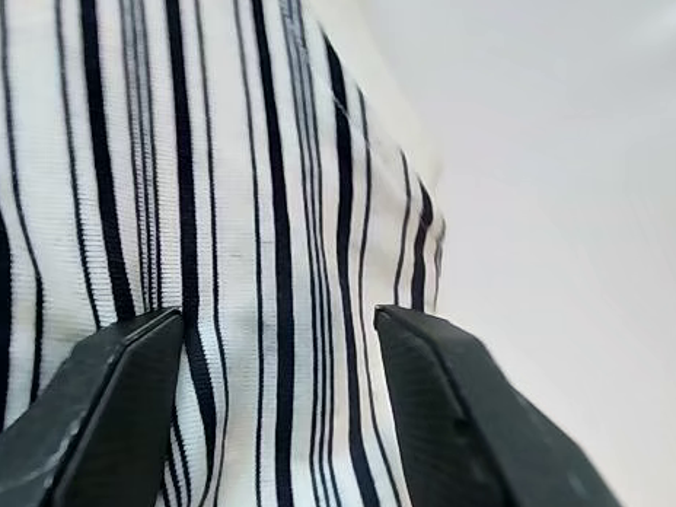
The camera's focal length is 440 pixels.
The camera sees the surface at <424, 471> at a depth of 7.3 cm.
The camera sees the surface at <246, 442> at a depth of 9.9 cm.
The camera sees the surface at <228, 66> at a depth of 10.8 cm.
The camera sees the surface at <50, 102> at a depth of 8.0 cm.
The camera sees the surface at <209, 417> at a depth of 9.5 cm.
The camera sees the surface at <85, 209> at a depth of 8.3 cm.
